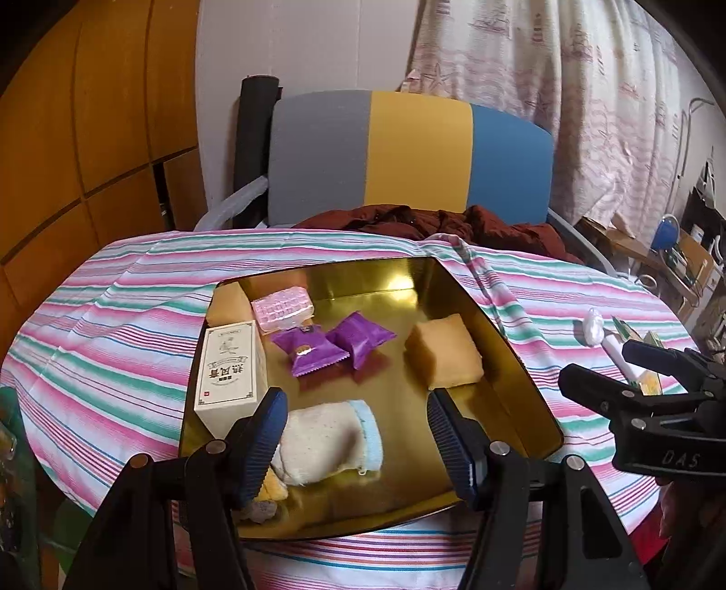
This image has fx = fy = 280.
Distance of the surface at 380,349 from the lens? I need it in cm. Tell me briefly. The distance from the camera to the surface at 380,349 is 29.6 centimeters.
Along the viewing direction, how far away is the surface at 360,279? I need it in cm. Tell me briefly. The surface at 360,279 lies at roughly 35.2 centimeters from the camera.
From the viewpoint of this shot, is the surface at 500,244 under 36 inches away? yes
